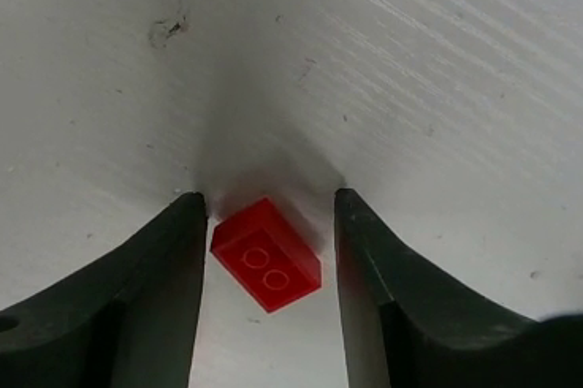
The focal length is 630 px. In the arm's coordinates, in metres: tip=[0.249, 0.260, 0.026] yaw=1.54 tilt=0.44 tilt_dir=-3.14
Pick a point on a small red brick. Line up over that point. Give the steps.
Small red brick: pixel (259, 246)
Where the gripper would land: (269, 204)
Offset right in the image ~ -0.002 m
Offset up in the image ~ -0.006 m
Image right, in the arm's axes = (cos(yaw), sin(yaw)) = (cos(1.54), sin(1.54)) = (0.031, 1.000)
Image up, in the arm's axes = (-sin(yaw), cos(yaw)) = (-1.000, 0.031)
Move = offset right * image right + offset up * image up = -0.002 * (0.031, 1.000) + (-0.006) * (-1.000, 0.031) = (0.006, -0.002) m
Target = tip + move = (0.249, 0.260) + (0.006, -0.002) = (0.255, 0.258) m
Distance to move = sqrt(0.006**2 + (-0.002)**2) = 0.006 m
Lined up to begin with (within 0.02 m)? 0.006 < 0.02, so yes
